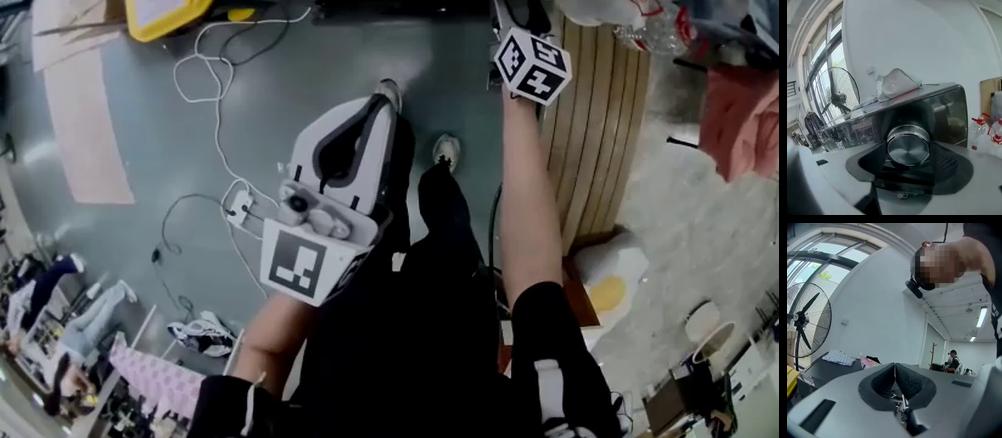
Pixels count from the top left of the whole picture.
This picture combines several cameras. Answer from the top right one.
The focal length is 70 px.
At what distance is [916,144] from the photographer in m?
0.078

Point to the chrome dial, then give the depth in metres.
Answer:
[907, 147], 0.081 metres

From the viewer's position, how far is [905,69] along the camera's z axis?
33.79 inches

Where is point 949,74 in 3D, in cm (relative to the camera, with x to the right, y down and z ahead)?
(69.2, -43.3, 72.6)

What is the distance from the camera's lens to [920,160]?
0.264 feet

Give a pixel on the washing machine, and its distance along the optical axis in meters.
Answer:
[947, 113], 0.086 meters

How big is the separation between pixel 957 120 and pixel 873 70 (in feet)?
3.657

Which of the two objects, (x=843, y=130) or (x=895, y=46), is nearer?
(x=843, y=130)

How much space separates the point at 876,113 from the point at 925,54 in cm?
100.6

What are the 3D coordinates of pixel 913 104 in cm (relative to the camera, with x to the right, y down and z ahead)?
(2.3, -0.3, 8.7)

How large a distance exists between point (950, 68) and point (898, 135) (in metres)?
1.083

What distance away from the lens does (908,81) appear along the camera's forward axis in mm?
227

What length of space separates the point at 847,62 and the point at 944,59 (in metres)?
1.474

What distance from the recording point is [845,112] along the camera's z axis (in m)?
1.002

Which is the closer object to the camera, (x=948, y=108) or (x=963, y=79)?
(x=948, y=108)

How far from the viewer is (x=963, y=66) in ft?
2.054

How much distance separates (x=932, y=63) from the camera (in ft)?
2.451

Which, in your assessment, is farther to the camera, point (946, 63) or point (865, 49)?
point (865, 49)

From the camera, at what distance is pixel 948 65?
689 mm
